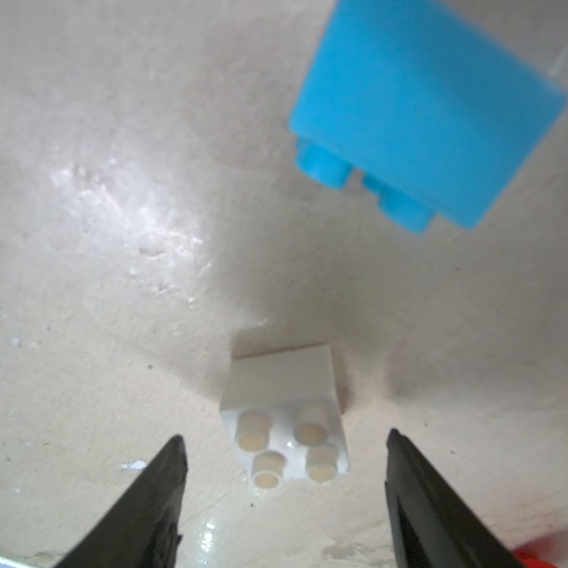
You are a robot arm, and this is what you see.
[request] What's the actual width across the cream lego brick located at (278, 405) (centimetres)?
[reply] around 3.2cm
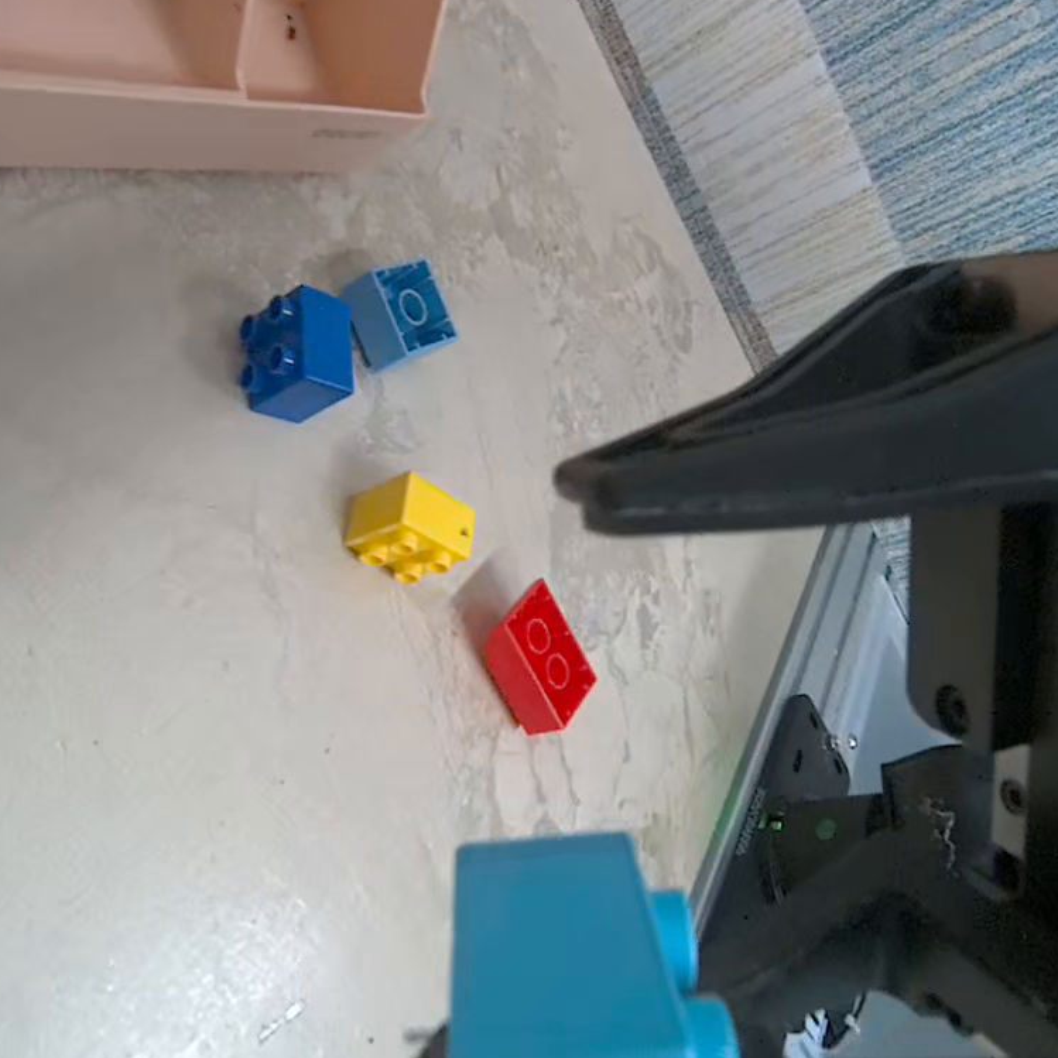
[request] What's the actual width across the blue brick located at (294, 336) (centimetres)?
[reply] around 3.5cm
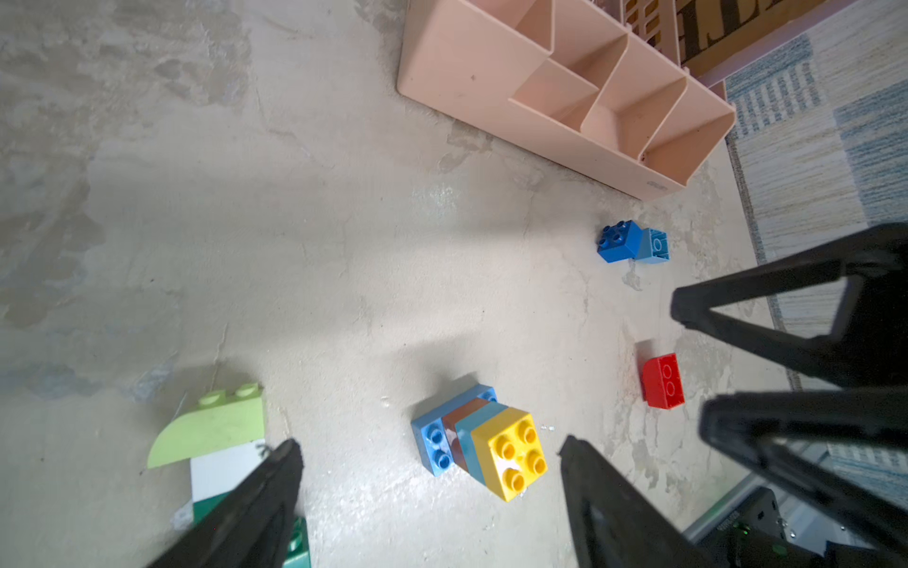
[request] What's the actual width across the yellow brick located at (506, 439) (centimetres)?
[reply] around 3.6cm
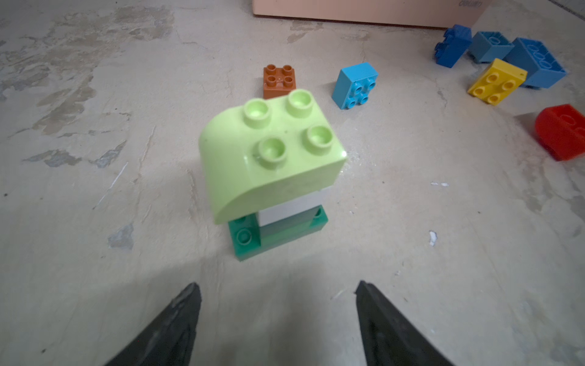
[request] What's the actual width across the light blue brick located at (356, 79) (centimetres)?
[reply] around 3.3cm
